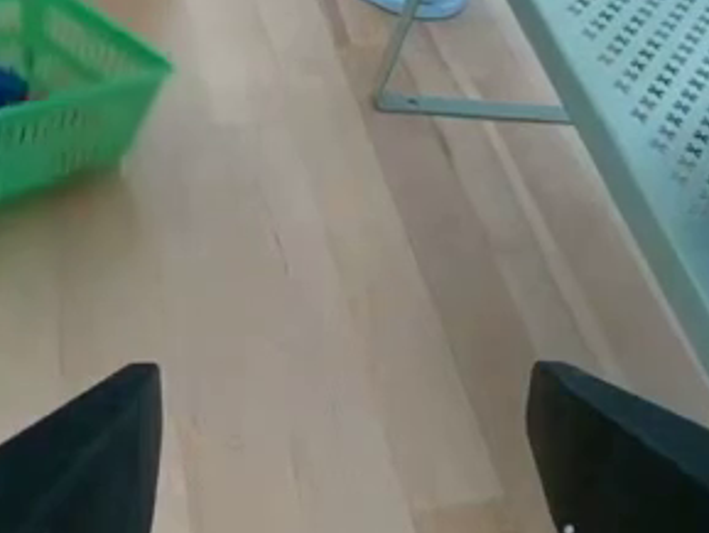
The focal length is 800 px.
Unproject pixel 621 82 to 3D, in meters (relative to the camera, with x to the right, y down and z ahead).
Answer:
(0.101, -0.070, 0.312)

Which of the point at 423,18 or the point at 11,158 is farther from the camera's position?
the point at 423,18

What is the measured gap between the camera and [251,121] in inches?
18.48

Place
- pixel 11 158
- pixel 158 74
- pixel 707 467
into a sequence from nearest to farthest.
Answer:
pixel 707 467 → pixel 11 158 → pixel 158 74

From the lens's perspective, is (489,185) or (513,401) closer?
(513,401)

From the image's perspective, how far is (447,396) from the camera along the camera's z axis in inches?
15.22

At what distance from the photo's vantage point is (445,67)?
1.836 ft

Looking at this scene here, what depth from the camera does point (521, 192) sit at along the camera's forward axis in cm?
49.8

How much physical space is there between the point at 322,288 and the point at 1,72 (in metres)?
0.194

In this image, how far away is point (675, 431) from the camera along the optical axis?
0.282 feet

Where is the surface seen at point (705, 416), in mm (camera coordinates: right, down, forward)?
(179, 77, 427)

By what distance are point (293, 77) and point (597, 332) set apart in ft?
0.787

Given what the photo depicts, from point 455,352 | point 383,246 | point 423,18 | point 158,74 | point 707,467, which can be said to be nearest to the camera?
point 707,467

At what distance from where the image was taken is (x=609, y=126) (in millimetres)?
291

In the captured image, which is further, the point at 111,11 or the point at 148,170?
the point at 111,11

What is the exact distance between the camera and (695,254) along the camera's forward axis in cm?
25.8

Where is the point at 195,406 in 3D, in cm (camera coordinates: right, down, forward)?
(-7.0, 6.1, 34.3)

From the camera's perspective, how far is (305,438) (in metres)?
0.350

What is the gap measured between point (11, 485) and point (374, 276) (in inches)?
14.03

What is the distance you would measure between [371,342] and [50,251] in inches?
6.35

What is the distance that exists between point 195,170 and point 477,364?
181 millimetres

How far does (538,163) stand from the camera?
0.521 meters

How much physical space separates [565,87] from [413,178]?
17.4cm
